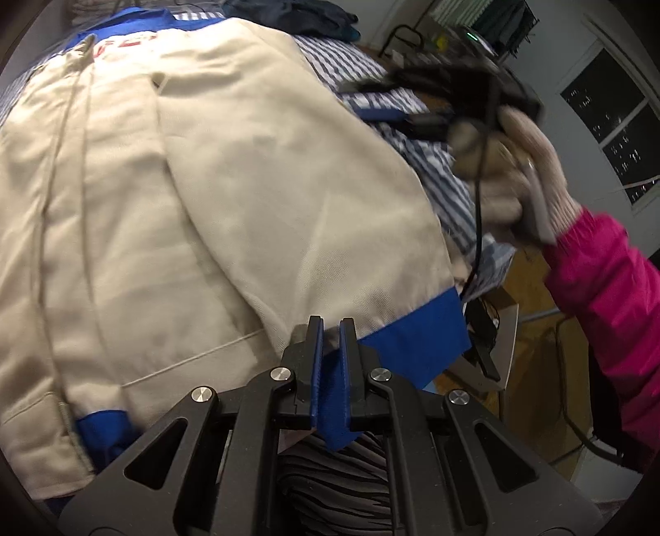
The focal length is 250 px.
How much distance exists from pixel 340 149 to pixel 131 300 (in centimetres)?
19.3

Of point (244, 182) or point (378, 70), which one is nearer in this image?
point (244, 182)

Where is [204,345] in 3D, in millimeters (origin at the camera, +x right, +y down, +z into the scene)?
(-71, 46, 124)

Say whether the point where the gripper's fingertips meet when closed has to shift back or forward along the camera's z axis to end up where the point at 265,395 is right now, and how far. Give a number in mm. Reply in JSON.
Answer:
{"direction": "back", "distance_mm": 63}

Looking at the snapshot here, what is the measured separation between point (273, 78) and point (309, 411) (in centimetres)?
28.6

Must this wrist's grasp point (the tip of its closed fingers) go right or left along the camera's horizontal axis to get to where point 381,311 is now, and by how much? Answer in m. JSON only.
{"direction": "right", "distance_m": 0.033}

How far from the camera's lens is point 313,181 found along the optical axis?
18.3cm

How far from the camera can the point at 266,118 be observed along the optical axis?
0.193 metres

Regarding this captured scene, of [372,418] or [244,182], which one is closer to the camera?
[372,418]

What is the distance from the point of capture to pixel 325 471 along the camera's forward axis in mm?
245

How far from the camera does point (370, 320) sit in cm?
15.1

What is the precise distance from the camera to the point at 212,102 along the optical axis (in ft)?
0.609

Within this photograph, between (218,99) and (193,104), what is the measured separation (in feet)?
0.081

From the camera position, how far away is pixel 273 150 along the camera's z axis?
0.588 ft

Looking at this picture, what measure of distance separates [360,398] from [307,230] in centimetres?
11.8

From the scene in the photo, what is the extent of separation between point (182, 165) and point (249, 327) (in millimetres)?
127

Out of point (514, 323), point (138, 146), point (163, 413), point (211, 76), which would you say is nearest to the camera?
point (163, 413)

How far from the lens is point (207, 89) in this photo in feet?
0.630

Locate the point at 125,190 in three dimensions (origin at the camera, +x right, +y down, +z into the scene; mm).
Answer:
(-152, -54, 136)

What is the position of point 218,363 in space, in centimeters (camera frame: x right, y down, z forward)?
(-6.2, 5.6, 12.3)

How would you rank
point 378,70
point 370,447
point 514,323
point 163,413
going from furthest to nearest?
point 514,323 → point 378,70 → point 370,447 → point 163,413

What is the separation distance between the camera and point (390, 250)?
176 millimetres

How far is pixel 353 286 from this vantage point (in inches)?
6.13

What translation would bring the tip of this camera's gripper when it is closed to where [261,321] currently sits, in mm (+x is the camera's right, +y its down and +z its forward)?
(-41, 0, 14)

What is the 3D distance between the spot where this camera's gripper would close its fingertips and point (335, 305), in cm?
2.0

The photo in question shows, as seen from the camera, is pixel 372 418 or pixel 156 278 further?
pixel 156 278

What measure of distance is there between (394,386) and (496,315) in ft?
3.102
